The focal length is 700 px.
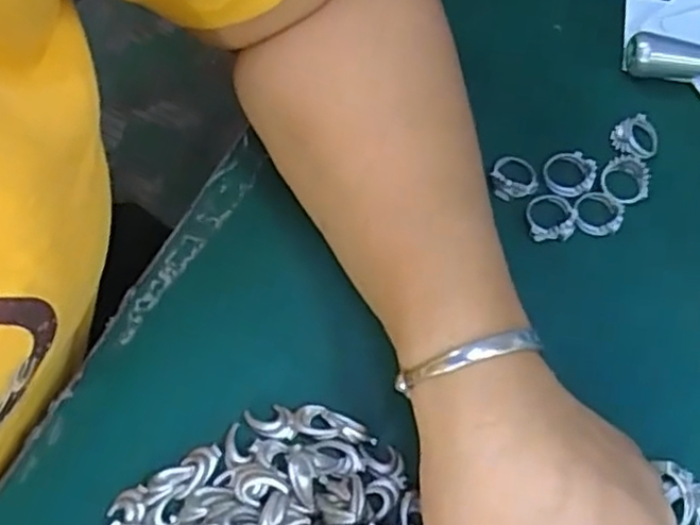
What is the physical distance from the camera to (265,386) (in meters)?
0.285

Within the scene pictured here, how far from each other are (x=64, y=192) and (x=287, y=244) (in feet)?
0.365

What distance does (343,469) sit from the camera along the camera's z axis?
0.883 ft

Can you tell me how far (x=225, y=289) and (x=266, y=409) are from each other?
53 mm

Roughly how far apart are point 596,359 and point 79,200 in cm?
20.4

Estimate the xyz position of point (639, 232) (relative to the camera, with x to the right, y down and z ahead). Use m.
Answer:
(0.132, -0.013, 0.306)

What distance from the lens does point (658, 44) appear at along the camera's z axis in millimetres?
326

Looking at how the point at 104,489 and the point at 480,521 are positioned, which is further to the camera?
the point at 104,489

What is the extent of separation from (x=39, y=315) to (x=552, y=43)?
275 millimetres

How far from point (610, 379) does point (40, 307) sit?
0.685 ft

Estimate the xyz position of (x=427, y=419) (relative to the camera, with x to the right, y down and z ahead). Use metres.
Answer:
(0.025, 0.048, 0.227)

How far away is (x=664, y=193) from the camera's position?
0.312 metres

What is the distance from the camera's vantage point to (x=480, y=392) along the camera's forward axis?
0.219 metres

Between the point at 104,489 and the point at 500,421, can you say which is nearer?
the point at 500,421

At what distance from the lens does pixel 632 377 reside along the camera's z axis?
284 millimetres

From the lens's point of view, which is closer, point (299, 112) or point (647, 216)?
point (299, 112)

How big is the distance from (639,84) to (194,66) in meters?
1.011

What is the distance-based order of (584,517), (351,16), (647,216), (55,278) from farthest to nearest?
1. (647,216)
2. (351,16)
3. (55,278)
4. (584,517)

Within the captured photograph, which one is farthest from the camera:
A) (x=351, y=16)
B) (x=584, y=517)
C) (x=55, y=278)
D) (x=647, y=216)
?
(x=647, y=216)

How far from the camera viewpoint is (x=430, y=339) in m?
0.232

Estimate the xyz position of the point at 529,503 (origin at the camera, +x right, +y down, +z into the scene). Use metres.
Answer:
(0.052, 0.068, 0.206)

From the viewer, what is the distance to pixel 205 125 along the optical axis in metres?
1.316

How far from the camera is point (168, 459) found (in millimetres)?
277
